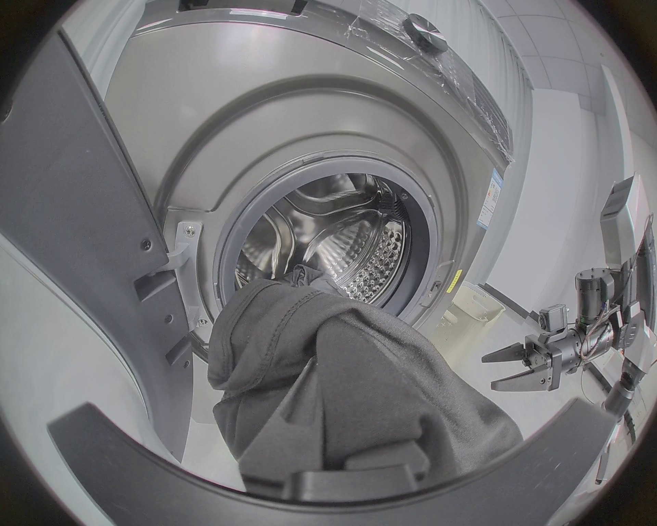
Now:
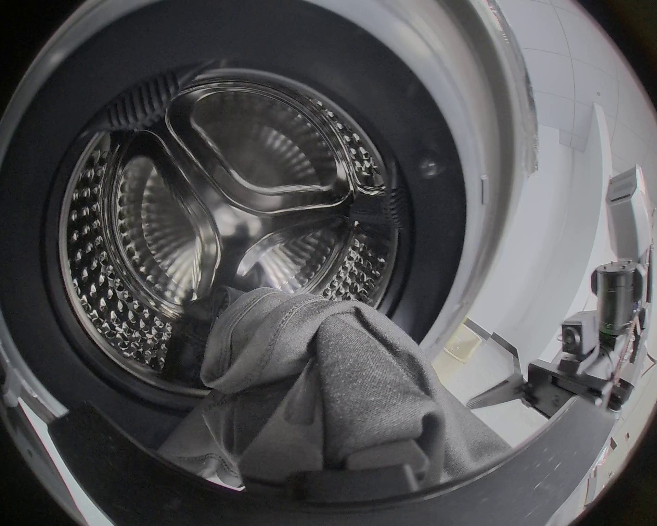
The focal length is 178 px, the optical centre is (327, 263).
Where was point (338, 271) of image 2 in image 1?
[375, 251]
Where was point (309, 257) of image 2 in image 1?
[352, 243]
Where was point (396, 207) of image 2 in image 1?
[398, 210]
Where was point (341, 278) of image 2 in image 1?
[378, 256]
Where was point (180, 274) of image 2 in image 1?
[263, 263]
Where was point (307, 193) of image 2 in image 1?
[348, 198]
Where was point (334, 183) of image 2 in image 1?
[365, 188]
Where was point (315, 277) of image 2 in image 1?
[358, 257]
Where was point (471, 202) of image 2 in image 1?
[426, 207]
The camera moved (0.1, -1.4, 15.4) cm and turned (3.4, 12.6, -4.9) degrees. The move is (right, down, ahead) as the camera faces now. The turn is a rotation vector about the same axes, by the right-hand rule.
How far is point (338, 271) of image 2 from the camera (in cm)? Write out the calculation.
Same point in image 1: (375, 251)
Lens distortion: small
With the camera's turn undone = (375, 251) rotated by (-3.4, -12.6, 4.9) degrees = (335, 264)
Parallax in y = 264 − 271 = -7 px, too small to triangulate
Depth by eye ≈ 43.6 cm
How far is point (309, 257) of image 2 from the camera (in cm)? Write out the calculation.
Same point in image 1: (352, 243)
Lens distortion: small
With the camera's turn undone = (352, 243) rotated by (-3.4, -12.6, 4.9) degrees = (314, 254)
Parallax in x = 314 − 309 = 5 px, too small to triangulate
Depth by eye ≈ 41.4 cm
